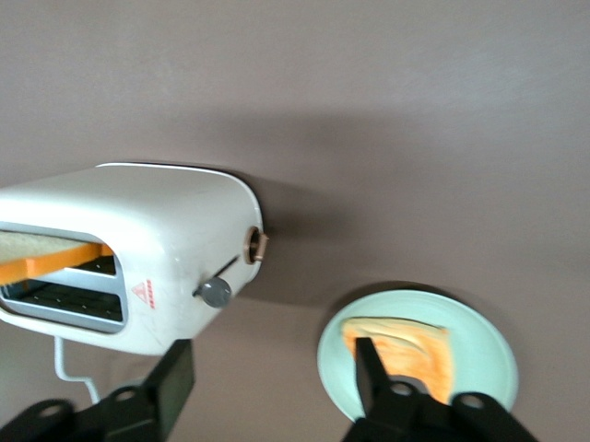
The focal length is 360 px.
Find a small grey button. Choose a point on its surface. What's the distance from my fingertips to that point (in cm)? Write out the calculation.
Where the fingertips would meet: pixel (276, 343), depth ≈ 15.5 cm
Small grey button: pixel (218, 292), depth ≈ 26.4 cm
Ahead = object depth - fingertip depth = 26.4 - 15.5 = 10.9 cm
Right of the fingertips ≈ -5.1 cm
Down from the fingertips ≈ -0.1 cm
Total distance = √(ahead² + right² + down²) = √(10.9² + (-5.1)² + (-0.1)²) = 12.0 cm
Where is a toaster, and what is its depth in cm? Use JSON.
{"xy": [128, 253], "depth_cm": 25.3}
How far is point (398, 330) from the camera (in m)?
0.370
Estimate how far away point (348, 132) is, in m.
0.347
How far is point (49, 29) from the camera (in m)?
0.400
